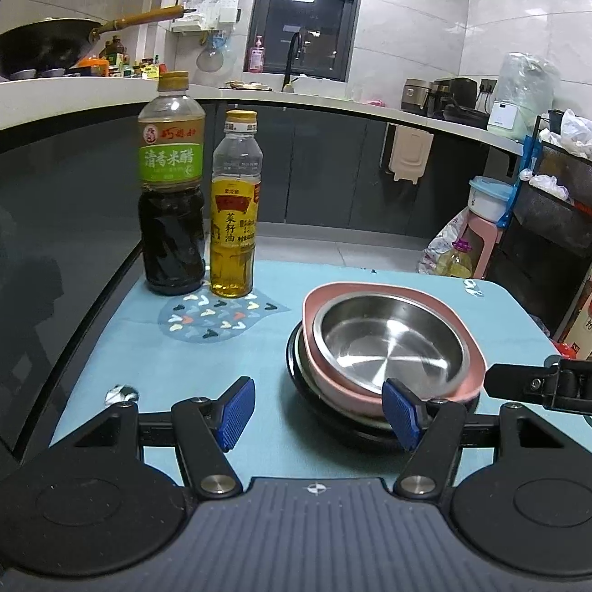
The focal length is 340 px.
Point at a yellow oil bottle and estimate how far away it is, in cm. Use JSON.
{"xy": [232, 227], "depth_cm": 35.6}
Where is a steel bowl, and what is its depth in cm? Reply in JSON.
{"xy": [389, 336], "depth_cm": 29.3}
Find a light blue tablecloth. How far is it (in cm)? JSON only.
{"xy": [134, 364], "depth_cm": 29.1}
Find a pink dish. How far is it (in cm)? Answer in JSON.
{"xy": [477, 366], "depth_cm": 23.4}
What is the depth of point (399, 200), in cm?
170.5
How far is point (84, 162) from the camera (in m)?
0.391
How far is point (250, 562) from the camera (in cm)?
4.1
